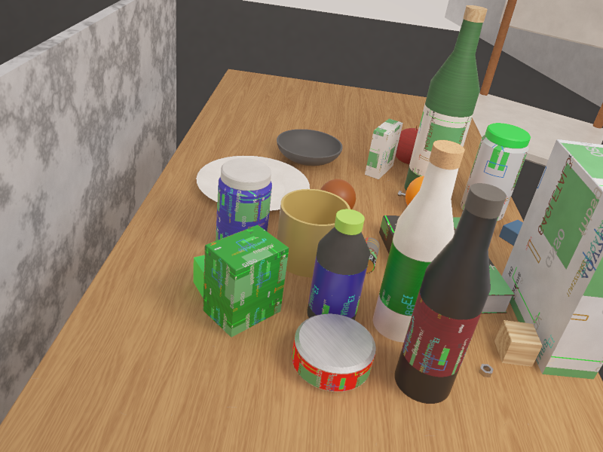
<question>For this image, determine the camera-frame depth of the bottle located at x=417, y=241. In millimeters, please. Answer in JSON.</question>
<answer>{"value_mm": 559}</answer>
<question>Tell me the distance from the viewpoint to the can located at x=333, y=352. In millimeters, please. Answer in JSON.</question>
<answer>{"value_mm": 556}</answer>
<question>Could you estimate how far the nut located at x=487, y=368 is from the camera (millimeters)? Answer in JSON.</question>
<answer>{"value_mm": 607}</answer>
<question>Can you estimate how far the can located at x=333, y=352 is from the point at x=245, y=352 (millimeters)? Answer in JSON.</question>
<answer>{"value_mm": 98}</answer>
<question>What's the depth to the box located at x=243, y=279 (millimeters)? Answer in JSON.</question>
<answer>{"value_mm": 570}</answer>
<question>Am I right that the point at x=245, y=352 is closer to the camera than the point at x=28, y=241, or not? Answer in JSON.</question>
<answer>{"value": true}</answer>
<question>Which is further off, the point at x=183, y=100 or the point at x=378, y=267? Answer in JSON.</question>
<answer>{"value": "point at x=183, y=100"}</answer>
